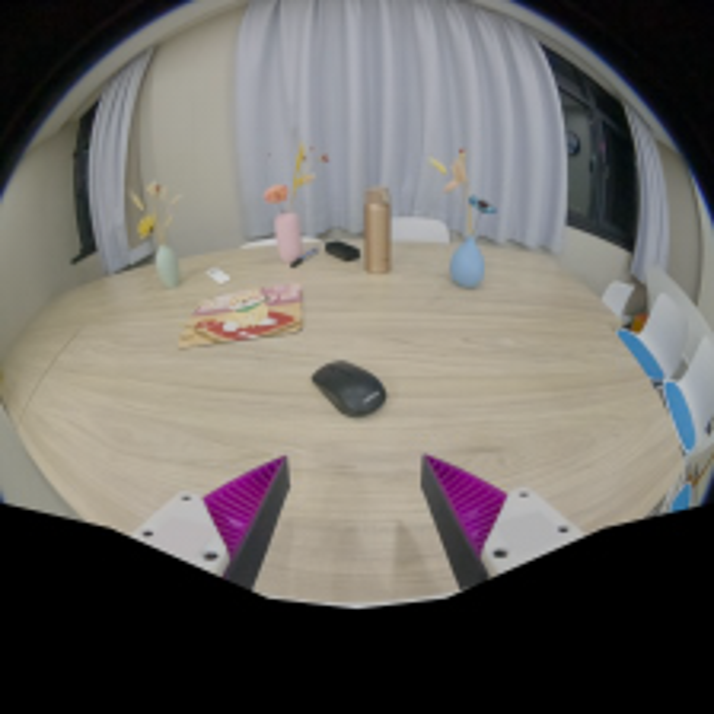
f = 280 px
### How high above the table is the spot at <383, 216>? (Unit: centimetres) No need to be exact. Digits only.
15

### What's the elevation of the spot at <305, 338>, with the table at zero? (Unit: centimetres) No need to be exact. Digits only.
0

